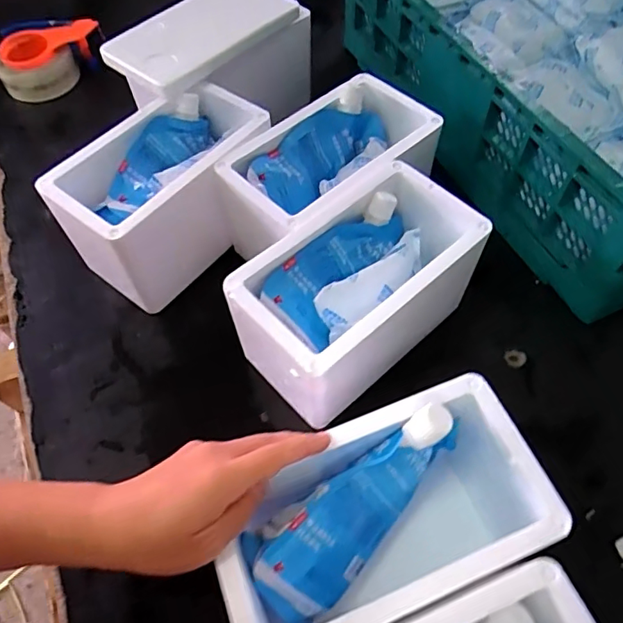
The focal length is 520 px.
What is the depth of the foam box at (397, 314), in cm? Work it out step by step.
Edge pixels: (255, 369), (450, 193)
True size ≈ 25.7 cm
Size in the image = √((450 − 255)² + (369 − 193)²) = 263 px
Distance from the camera = focal length × true size / size in the image = 520 × 25.7 / 263 = 50.8 cm
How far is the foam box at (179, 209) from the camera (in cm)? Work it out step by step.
Edge pixels: (75, 248), (270, 117)
True size ≈ 26.8 cm
Size in the image = √((270 − 75)² + (248 − 117)²) = 235 px
Distance from the camera = focal length × true size / size in the image = 520 × 26.8 / 235 = 59.3 cm
